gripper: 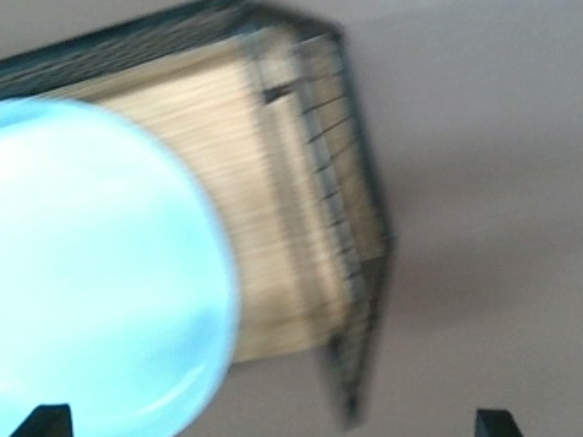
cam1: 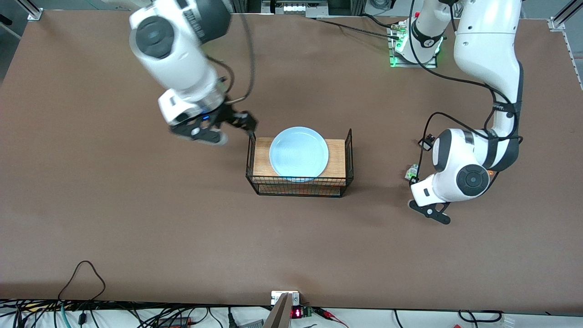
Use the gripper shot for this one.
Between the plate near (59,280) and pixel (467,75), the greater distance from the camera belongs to pixel (467,75).
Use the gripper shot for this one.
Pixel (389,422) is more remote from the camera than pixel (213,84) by one hundred ninety-nine millimetres.
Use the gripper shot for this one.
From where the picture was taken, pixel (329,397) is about five hundred twenty millimetres away.
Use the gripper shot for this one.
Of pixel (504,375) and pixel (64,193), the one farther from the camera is pixel (504,375).
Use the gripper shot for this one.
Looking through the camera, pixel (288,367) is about five hundred twenty-one millimetres away.
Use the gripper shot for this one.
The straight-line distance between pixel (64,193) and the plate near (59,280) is forty-seven millimetres.
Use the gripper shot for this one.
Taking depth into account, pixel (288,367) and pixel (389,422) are eighty-five millimetres apart.
